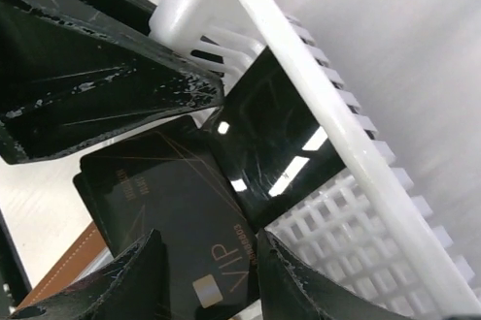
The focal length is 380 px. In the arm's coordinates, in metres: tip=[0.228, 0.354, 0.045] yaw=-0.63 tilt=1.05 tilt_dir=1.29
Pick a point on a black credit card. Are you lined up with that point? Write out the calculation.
Black credit card: at (180, 214)
Spot straight below the gripper: (209, 240)
Gap right in the picture ≈ -0.006 m
Gap up in the picture ≈ 0.010 m
Picture right, in the arm's axes = (cos(yaw), sin(yaw)) = (cos(-0.63), sin(-0.63)) = (0.808, -0.589)
Picture up, in the arm's axes = (-sin(yaw), cos(yaw)) = (0.589, 0.808)
Move = gap right · picture right + gap up · picture up = -0.006 · (0.808, -0.589) + 0.010 · (0.589, 0.808) = (0.001, 0.012) m
Target = tip + move = (0.228, 0.354) + (0.001, 0.012) = (0.229, 0.366) m
Length of the move = √(0.001² + 0.012²) = 0.012 m
Lined up (within 0.02 m)? 0.012 < 0.02, so yes
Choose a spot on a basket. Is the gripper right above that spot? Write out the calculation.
Basket: at (297, 79)
Spot straight below the gripper: (209, 240)
Gap right in the picture ≈ 0.048 m
Gap up in the picture ≈ 0.044 m
Picture right, in the arm's axes = (cos(yaw), sin(yaw)) = (cos(-0.63), sin(-0.63)) = (0.808, -0.589)
Picture up, in the arm's axes = (-sin(yaw), cos(yaw)) = (0.589, 0.808)
Move = gap right · picture right + gap up · picture up = 0.048 · (0.808, -0.589) + 0.044 · (0.589, 0.808) = (0.065, 0.007) m
Target = tip + move = (0.228, 0.354) + (0.065, 0.007) = (0.293, 0.361) m
Length of the move = √(0.065² + 0.007²) = 0.065 m
Lined up (within 0.02 m)? 0.065 ≥ 0.02, so no
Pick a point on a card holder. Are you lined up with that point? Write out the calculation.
Card holder: at (68, 264)
Spot straight below the gripper: (209, 240)
Gap right in the picture ≈ -0.074 m
Gap up in the picture ≈ -0.013 m
Picture right, in the arm's axes = (cos(yaw), sin(yaw)) = (cos(-0.63), sin(-0.63)) = (0.808, -0.589)
Picture up, in the arm's axes = (-sin(yaw), cos(yaw)) = (0.589, 0.808)
Move = gap right · picture right + gap up · picture up = -0.074 · (0.808, -0.589) + (-0.013) · (0.589, 0.808) = (-0.067, 0.033) m
Target = tip + move = (0.228, 0.354) + (-0.067, 0.033) = (0.161, 0.387) m
Length of the move = √((-0.067)² + 0.033²) = 0.075 m
Lined up (within 0.02 m)? 0.075 ≥ 0.02, so no
